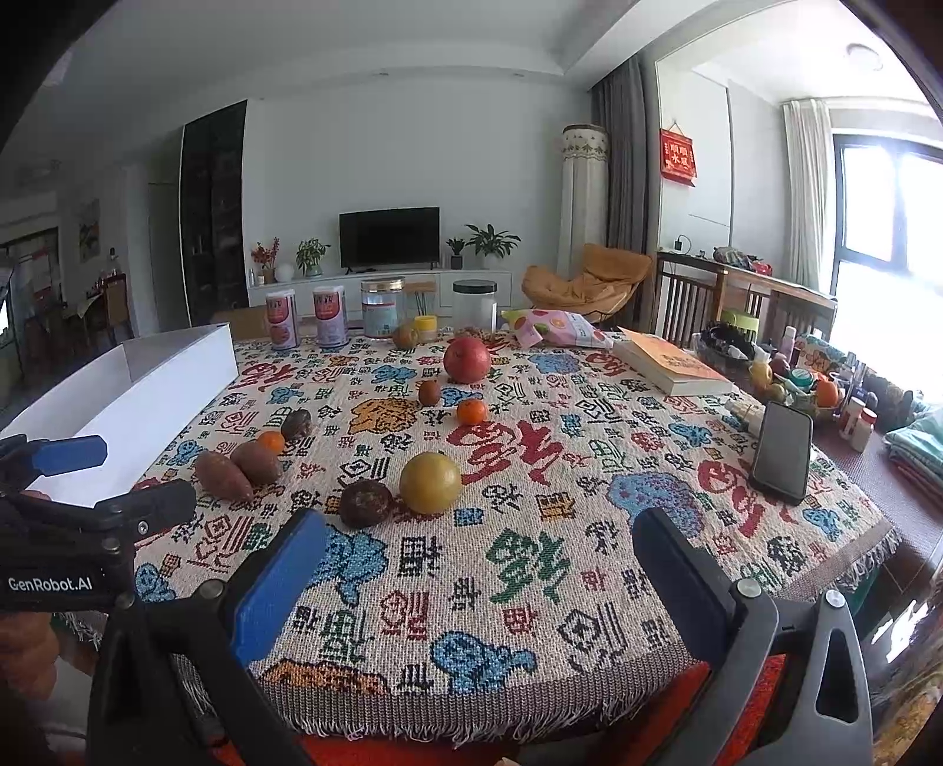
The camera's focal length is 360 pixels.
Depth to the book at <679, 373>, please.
around 493 mm
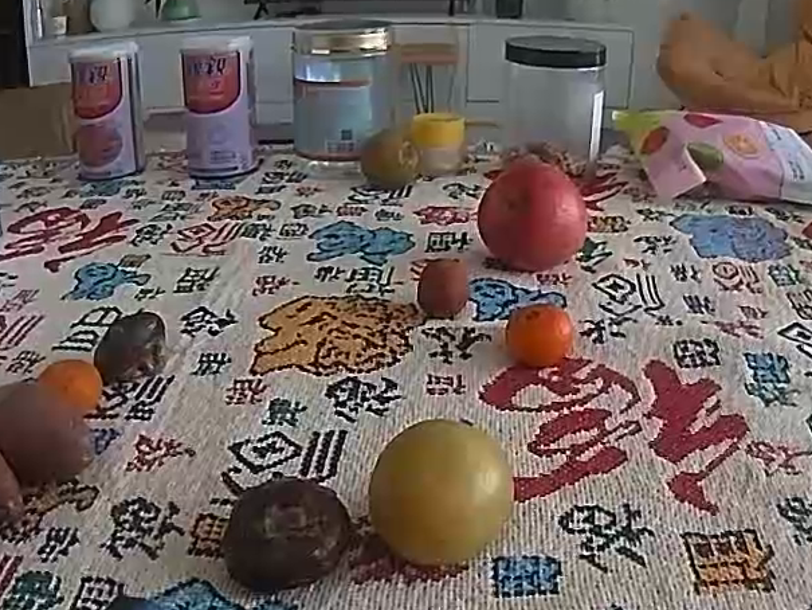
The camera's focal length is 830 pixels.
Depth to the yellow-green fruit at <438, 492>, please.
around 269 mm
